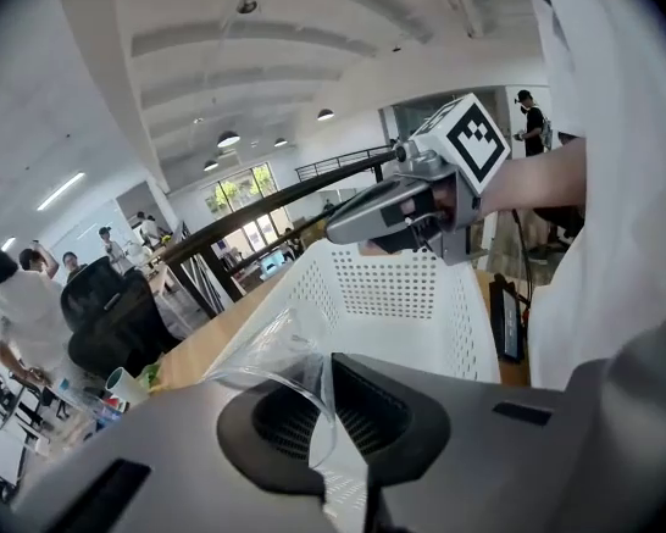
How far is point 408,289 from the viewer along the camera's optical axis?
0.34m

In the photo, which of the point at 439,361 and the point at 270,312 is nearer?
the point at 270,312

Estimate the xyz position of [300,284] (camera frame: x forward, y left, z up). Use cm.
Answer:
(31.8, 5.7, -3.2)

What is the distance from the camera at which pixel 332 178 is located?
1.13 m

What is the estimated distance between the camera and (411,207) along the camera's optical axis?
0.16m

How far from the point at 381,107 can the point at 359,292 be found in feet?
23.11

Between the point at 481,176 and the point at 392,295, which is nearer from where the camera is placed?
the point at 481,176

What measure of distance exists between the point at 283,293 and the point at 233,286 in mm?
692

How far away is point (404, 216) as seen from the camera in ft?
0.52

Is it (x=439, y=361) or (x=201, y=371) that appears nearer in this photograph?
(x=439, y=361)

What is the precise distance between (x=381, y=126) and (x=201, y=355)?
710.4cm

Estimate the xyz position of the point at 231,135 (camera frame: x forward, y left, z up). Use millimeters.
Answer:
(3026, 2078, 2711)

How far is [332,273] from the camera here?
0.39 m

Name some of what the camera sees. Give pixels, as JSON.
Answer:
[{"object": "clear plastic cup", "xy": [284, 354]}]

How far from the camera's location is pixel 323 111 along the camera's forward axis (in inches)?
177.37

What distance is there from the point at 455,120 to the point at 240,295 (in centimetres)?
98.7

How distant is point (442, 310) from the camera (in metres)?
0.32

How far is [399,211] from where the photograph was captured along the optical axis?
0.513 feet
